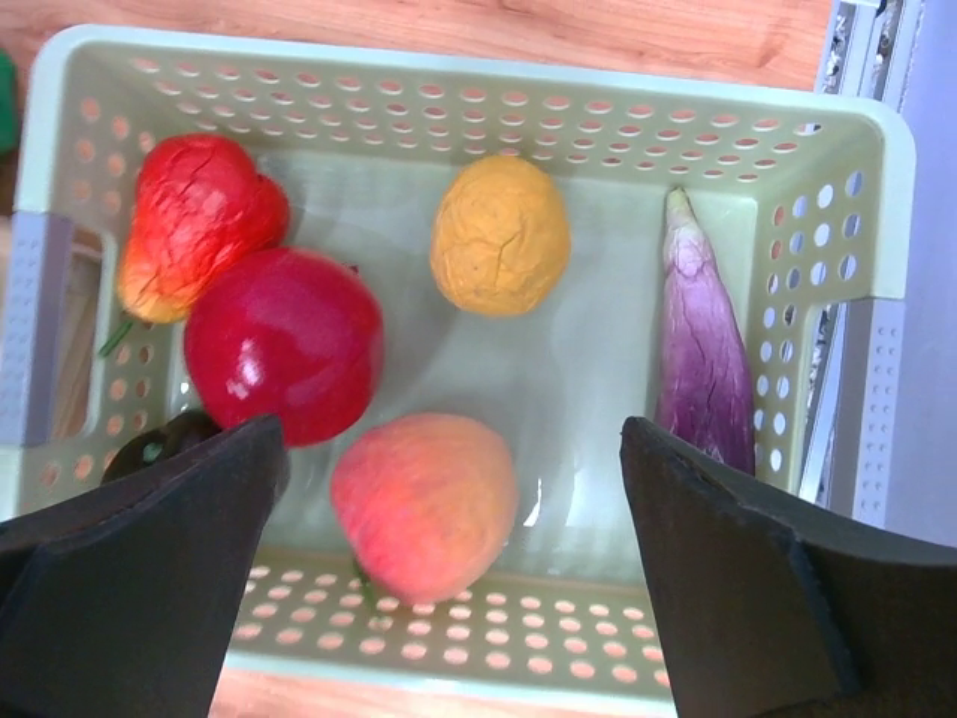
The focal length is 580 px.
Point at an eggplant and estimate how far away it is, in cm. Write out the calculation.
Pixel: (700, 359)
Edges: (661, 332), (739, 332)
Apparent span = 739 - 661 = 78 px
True span ≈ 3.1 cm
Depth = focal length × true span / apparent span = 580 × 3.1 / 78 = 23.1 cm
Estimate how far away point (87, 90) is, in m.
0.20
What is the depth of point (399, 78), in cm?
20.0
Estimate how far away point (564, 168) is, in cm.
26.2
